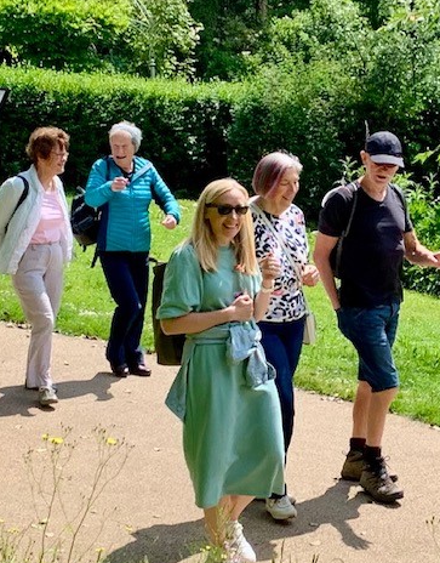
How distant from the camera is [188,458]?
506cm

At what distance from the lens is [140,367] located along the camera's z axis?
27.7 feet

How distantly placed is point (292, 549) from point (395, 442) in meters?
1.85

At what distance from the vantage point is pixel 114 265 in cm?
823

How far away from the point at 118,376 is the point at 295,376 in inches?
49.7

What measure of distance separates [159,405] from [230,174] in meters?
12.7

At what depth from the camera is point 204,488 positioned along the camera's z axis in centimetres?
492

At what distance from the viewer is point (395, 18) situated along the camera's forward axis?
10045 mm

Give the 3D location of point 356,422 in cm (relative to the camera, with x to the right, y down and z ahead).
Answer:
(74, 76, 641)

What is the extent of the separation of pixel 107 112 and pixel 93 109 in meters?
0.23

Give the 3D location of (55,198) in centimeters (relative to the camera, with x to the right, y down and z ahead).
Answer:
(-108, -54, 776)

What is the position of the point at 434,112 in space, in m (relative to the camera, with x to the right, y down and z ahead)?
(3.29, -2.59, 18.20)

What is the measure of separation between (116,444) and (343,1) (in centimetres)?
1425

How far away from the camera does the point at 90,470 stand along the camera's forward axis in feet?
21.1

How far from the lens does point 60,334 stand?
9662 mm

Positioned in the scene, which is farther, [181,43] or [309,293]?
[181,43]

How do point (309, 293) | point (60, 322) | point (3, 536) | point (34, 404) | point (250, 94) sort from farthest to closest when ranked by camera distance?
point (250, 94), point (309, 293), point (60, 322), point (34, 404), point (3, 536)

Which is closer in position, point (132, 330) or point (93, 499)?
point (93, 499)

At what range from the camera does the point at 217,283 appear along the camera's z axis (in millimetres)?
4981

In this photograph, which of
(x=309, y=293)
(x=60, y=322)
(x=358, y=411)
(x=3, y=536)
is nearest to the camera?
(x=3, y=536)

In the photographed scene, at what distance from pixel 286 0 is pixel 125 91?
24695 mm

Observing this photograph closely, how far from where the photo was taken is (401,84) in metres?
18.1
